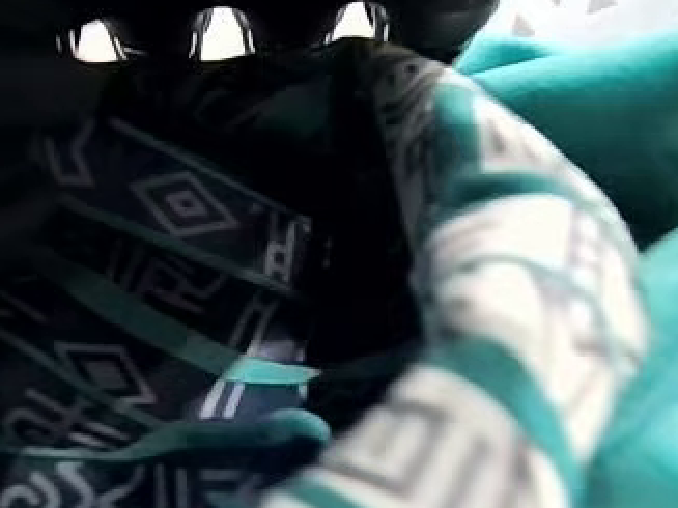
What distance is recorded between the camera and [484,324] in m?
0.069

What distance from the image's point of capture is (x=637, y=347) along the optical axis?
0.257 feet

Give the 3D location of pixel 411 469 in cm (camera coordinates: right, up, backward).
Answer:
(0.7, -2.0, -6.2)

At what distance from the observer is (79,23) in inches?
2.91

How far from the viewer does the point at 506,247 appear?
0.248 feet

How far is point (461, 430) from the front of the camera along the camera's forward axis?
0.064 metres

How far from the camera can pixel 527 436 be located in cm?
6.5

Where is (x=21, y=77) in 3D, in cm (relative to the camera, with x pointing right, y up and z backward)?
(-3.3, 1.8, -6.7)

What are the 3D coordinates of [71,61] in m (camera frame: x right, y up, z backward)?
(-0.030, 0.022, -0.073)

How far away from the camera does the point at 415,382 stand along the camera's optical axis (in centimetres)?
6.7

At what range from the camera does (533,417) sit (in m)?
0.066

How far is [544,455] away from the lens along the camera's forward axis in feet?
0.212
